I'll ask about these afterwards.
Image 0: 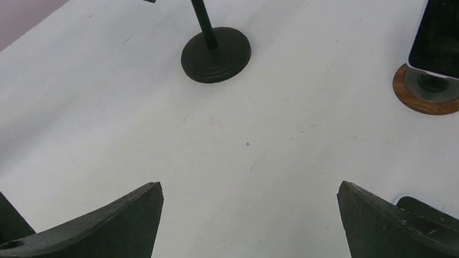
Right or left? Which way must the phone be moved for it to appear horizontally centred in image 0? left
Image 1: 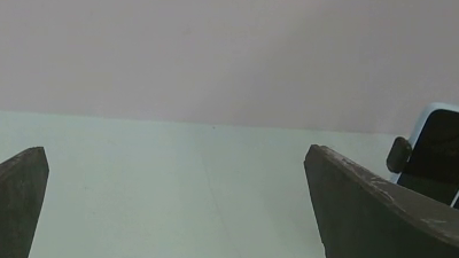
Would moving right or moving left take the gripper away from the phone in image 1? left
